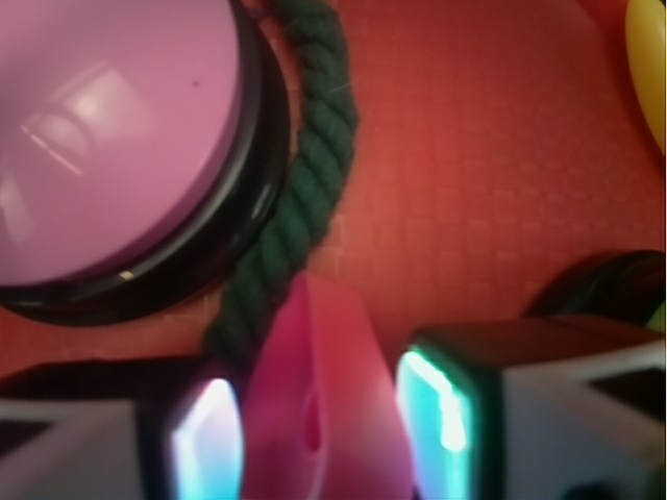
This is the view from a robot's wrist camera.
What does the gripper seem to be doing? It seems to be picking up or placing a pinkish-red object that sits between its fingers.
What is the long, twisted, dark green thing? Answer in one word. Rope
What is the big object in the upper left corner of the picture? A pink push button
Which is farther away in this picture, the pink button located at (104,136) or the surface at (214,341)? the surface at (214,341)
